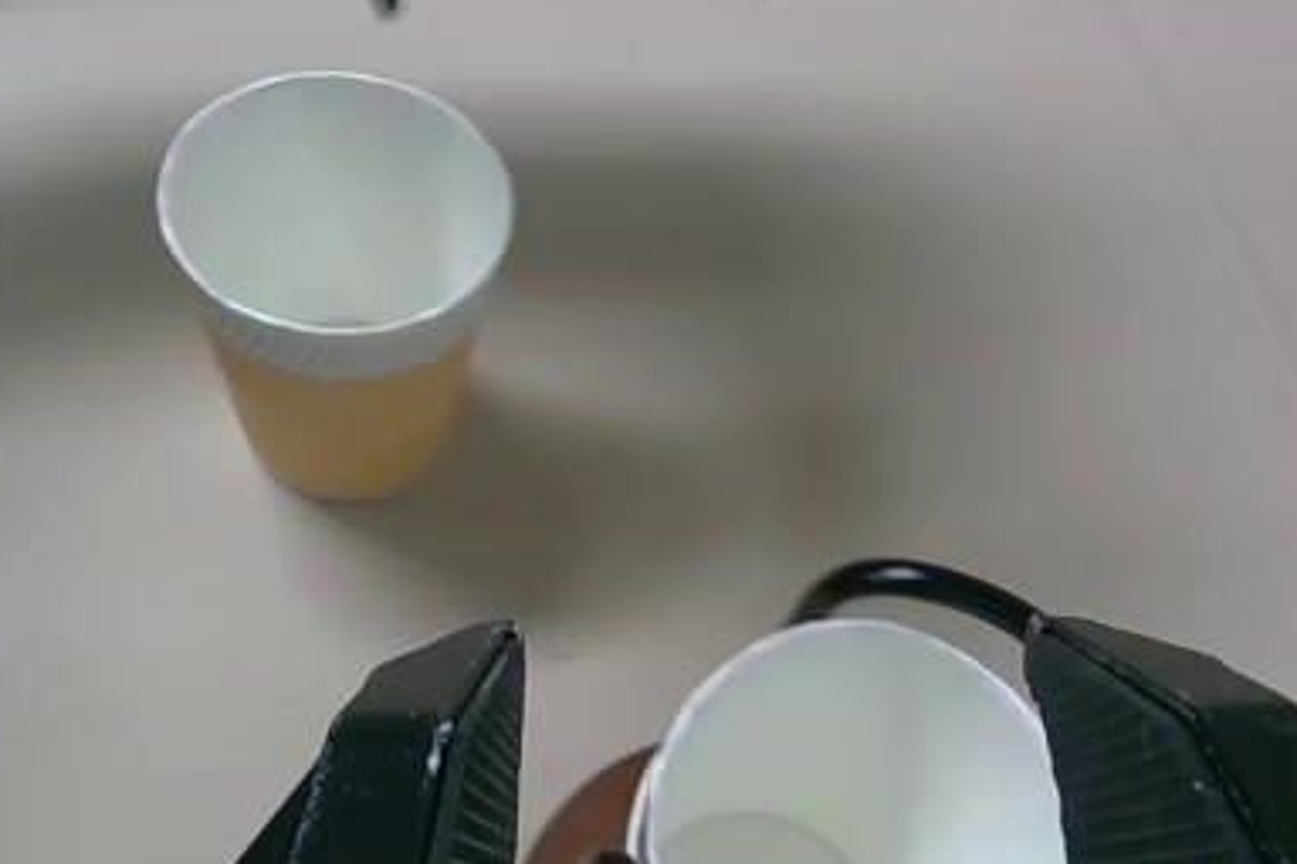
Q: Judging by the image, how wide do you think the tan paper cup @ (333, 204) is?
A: about 7.0 centimeters
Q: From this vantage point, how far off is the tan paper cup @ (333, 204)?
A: about 32.6 centimeters
